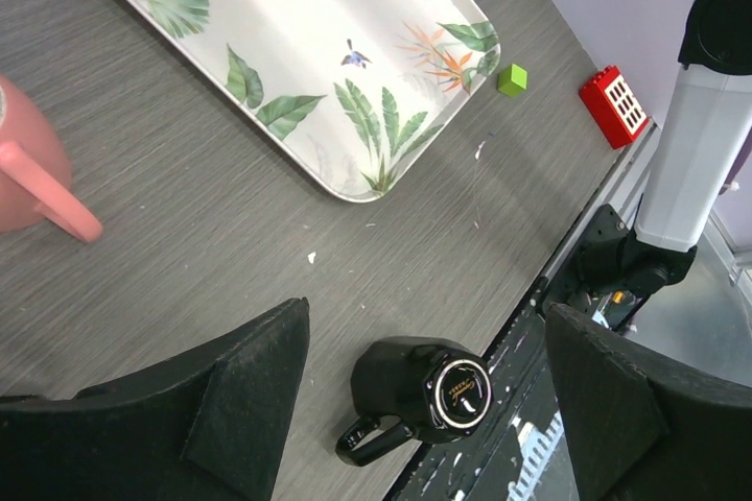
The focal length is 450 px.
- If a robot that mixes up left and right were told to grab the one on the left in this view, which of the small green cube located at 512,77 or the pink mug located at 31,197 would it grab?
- the small green cube
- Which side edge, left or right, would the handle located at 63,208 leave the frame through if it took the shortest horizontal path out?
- left
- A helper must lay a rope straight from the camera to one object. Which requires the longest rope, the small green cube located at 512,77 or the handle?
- the small green cube
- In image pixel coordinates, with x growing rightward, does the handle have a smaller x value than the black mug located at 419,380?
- yes
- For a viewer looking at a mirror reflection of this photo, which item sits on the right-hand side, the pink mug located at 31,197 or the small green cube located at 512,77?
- the pink mug
